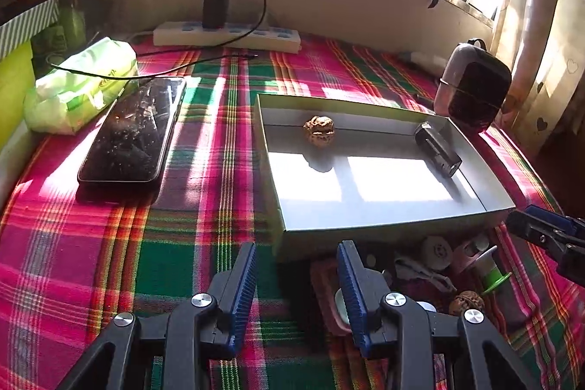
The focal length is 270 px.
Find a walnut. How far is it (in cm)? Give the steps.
Position in the image: (320, 128)
Endpoints: (317, 116), (320, 147)
Apparent span = √((320 − 317)² + (147 − 116)²) = 31 px
Real span ≈ 2.8 cm
Depth = focal length × real span / apparent span = 270 × 2.8 / 31 = 24.4 cm
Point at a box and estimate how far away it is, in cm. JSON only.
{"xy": [370, 186], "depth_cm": 22.9}
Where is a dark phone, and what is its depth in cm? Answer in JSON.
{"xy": [129, 145], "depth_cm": 19.2}
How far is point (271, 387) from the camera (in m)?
0.11
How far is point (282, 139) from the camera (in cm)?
24.7
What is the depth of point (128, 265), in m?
0.14
